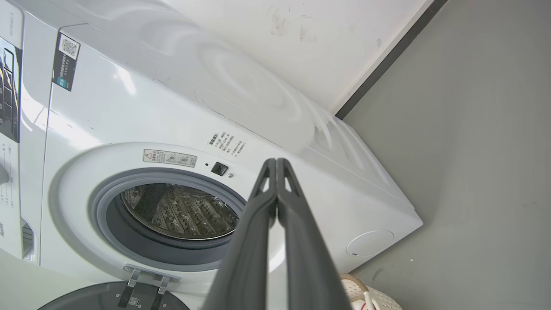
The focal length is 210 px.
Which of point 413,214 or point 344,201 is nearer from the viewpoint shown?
point 344,201

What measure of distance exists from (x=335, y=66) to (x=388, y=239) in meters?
0.66

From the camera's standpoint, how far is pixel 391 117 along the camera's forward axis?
742 millimetres

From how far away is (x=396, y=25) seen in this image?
777mm

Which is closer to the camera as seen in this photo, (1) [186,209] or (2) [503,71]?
(2) [503,71]

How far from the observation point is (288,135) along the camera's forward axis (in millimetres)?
386

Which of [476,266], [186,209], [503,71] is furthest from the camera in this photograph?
[186,209]

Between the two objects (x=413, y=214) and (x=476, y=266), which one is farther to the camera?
(x=413, y=214)

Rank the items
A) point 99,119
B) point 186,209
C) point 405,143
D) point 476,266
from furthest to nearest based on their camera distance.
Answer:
1. point 186,209
2. point 405,143
3. point 476,266
4. point 99,119

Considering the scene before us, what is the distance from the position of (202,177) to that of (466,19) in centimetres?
89.8

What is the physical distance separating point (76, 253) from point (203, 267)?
0.28m

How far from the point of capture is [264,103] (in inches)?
17.60

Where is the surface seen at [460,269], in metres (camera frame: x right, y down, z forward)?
(0.366, 0.230, 0.402)

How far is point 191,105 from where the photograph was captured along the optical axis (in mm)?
282

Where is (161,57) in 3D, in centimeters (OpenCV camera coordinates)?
(-17.0, -14.2, 31.7)

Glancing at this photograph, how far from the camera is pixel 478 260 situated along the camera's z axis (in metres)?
0.38

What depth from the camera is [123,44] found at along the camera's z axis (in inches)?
11.01

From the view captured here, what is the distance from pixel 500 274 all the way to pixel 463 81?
47.9 cm

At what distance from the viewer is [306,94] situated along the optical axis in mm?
920

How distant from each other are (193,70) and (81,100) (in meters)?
0.16

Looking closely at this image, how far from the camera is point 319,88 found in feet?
2.98

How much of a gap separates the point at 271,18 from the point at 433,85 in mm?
582

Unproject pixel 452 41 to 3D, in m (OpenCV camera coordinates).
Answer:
(0.560, -0.352, 0.651)
